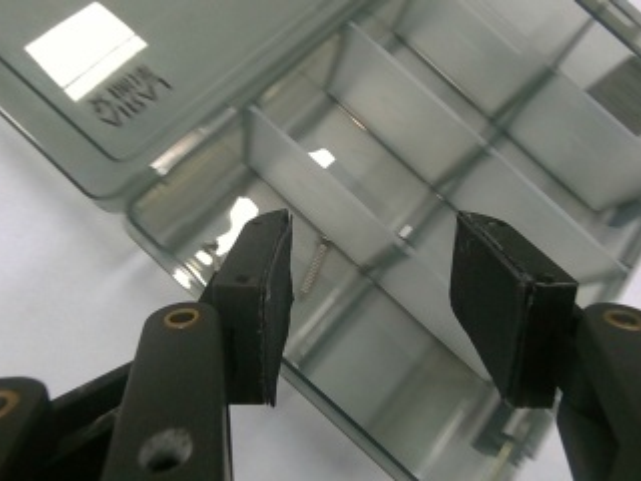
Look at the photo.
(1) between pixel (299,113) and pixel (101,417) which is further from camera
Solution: Pixel (299,113).
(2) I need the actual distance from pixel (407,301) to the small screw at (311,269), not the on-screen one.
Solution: ~3.8 centimeters.
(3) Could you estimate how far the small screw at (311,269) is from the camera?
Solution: ~16.6 centimeters.
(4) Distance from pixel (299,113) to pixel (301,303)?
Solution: ~7.9 centimeters.
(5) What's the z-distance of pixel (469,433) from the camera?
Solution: ~16.2 centimeters.
